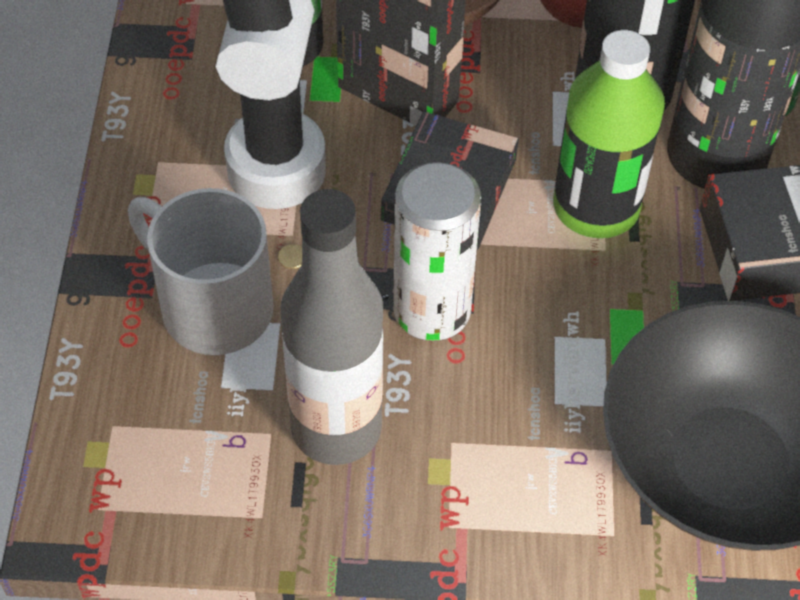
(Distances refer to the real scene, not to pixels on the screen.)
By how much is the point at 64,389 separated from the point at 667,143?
47.3 cm

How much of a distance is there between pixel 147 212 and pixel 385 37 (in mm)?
218

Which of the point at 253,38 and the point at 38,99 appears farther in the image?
the point at 38,99

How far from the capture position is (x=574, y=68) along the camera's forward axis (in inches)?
47.83

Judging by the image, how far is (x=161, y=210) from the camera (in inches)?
40.40

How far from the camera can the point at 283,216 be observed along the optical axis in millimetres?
1131

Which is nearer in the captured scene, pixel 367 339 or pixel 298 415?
pixel 367 339

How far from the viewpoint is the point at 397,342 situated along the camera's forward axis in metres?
1.07

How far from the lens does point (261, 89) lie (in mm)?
1034

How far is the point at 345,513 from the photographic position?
999 millimetres

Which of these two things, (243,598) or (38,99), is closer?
(243,598)

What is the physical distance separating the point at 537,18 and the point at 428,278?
32.8 cm

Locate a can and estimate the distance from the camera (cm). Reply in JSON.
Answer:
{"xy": [435, 250], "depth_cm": 98.2}

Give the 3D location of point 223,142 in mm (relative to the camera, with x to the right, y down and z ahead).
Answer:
(-131, -117, 1169)

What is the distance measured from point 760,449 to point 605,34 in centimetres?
31.4

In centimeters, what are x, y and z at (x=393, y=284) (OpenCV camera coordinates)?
(-0.5, -1.1, 109.9)

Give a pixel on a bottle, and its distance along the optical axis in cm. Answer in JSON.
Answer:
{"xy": [332, 337], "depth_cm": 89.9}

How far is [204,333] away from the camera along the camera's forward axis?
1043 millimetres

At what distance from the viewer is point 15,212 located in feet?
7.45
